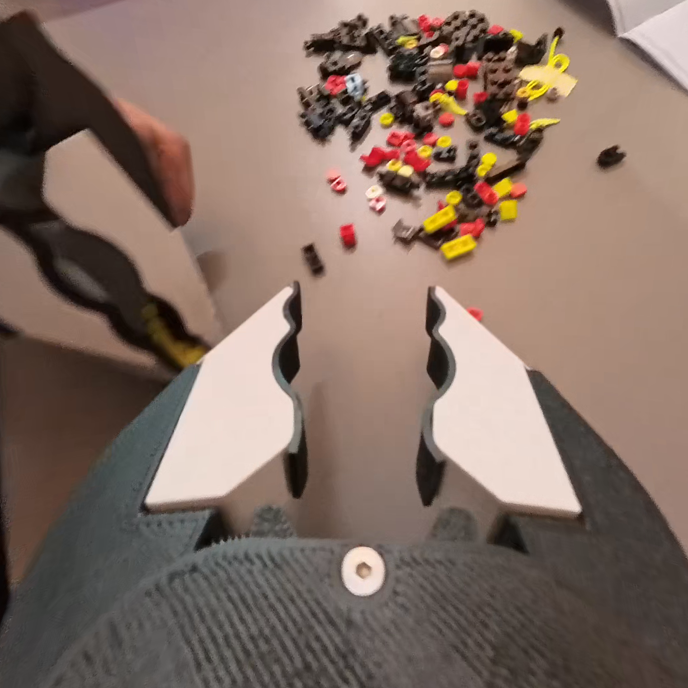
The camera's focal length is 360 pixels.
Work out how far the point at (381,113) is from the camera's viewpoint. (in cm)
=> Approximately 22.6 cm
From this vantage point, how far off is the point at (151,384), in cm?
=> Approximately 19.3 cm
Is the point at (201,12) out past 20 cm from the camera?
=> Yes
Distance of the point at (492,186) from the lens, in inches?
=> Approximately 7.7 in
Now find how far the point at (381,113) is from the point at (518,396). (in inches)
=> Approximately 8.6 in
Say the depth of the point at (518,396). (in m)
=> Approximately 0.082 m
